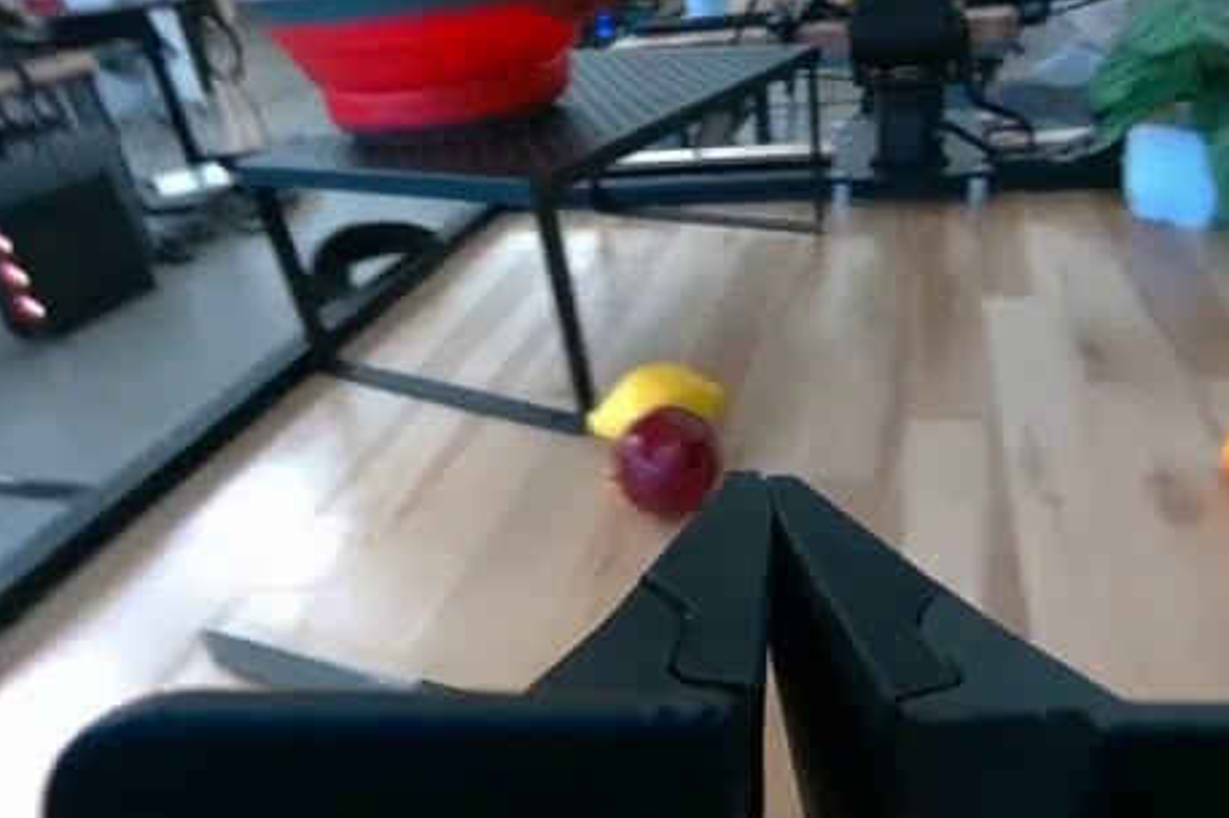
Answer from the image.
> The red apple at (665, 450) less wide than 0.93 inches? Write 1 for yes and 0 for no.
0
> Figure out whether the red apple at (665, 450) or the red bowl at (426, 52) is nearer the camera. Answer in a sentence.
Between the red bowl at (426, 52) and the red apple at (665, 450), the lens is nearest to the red apple.
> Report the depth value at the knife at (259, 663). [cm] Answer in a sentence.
The distance from the camera to the knife at (259, 663) is 32.9 centimetres.
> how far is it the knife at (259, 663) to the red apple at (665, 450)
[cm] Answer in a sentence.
The Euclidean distance from the knife at (259, 663) to the red apple at (665, 450) measures 17.6 centimetres.
